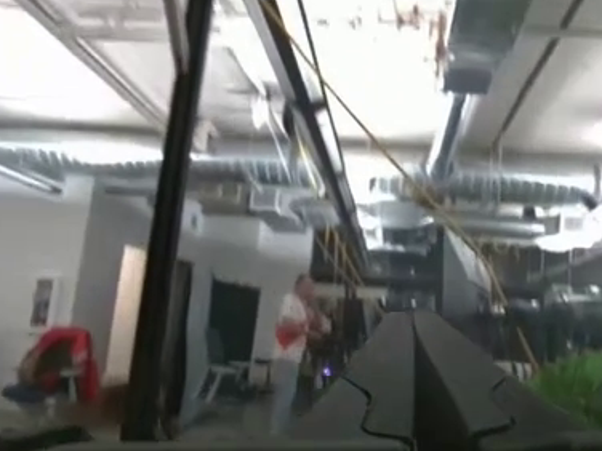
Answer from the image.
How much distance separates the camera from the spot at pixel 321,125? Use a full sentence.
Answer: The spot at pixel 321,125 has a depth from the camera of 9.3 feet.
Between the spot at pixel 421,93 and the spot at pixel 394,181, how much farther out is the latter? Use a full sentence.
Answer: The spot at pixel 394,181 is farther from the camera than the spot at pixel 421,93 by 5.0 feet.
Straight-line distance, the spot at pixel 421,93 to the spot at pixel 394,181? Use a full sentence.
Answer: The distance from the spot at pixel 421,93 to the spot at pixel 394,181 is 5.2 feet.
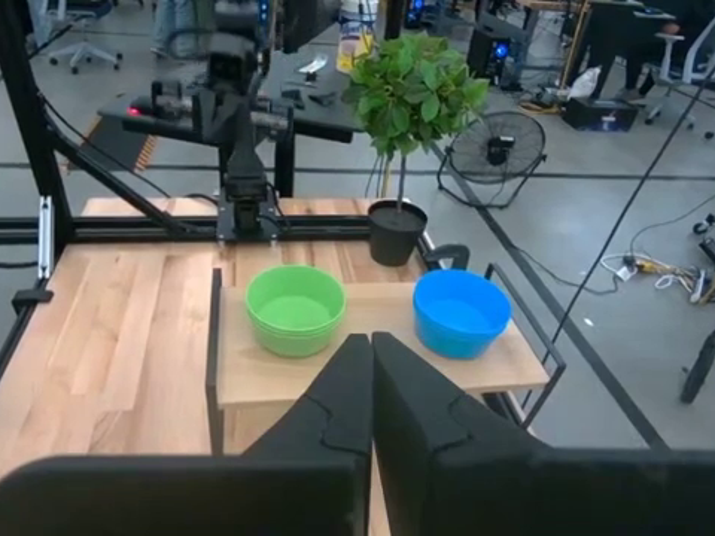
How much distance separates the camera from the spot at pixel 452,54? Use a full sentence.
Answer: The spot at pixel 452,54 has a depth from the camera of 2.5 feet.
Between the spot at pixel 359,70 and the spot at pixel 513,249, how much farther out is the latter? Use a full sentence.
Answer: The spot at pixel 513,249 is farther from the camera than the spot at pixel 359,70 by 6.1 feet.
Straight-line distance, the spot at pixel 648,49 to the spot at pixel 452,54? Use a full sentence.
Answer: The distance from the spot at pixel 648,49 to the spot at pixel 452,54 is 14.6 feet.
